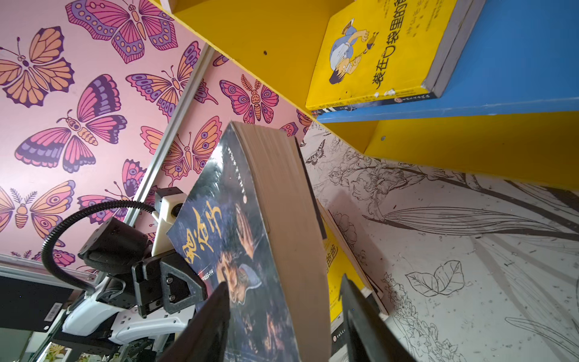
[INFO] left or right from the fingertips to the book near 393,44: right
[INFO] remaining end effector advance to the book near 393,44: 19.2 centimetres
